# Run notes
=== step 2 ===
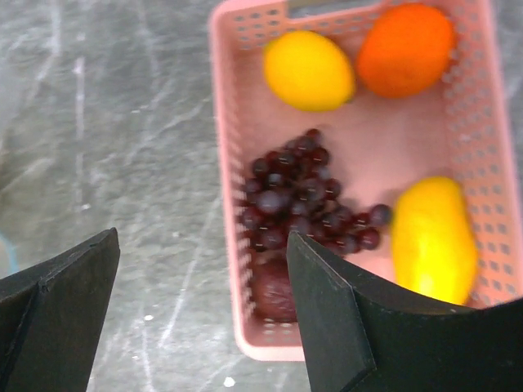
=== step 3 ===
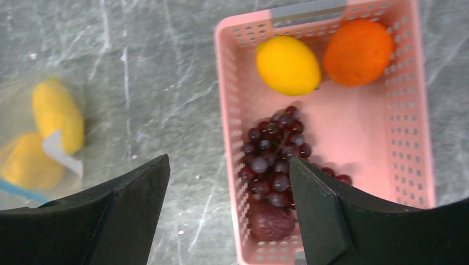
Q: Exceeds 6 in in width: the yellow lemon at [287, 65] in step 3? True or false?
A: False.
